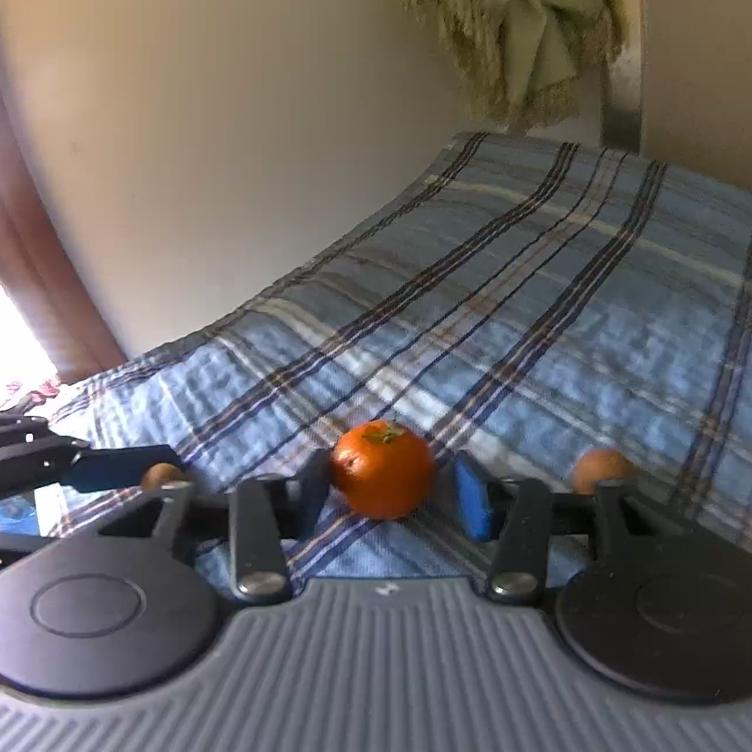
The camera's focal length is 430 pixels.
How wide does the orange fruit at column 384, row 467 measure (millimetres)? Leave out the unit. 37
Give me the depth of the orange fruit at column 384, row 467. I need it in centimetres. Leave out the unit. 14.2
